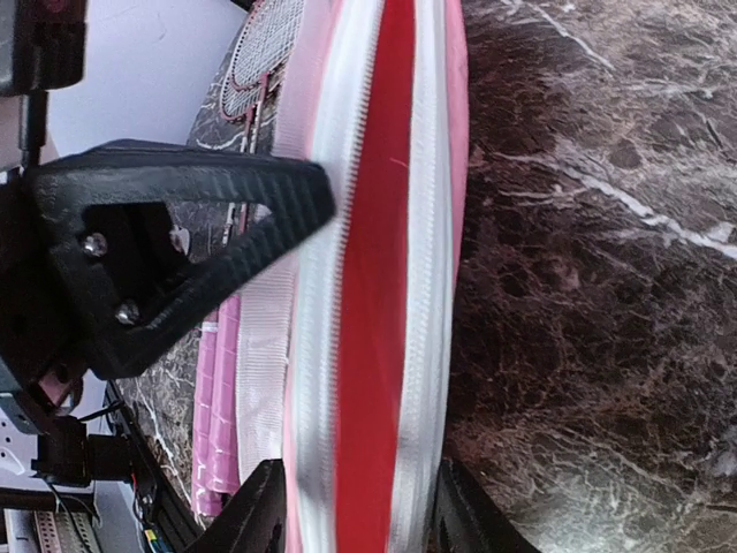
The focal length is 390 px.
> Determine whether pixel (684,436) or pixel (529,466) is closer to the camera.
pixel (684,436)
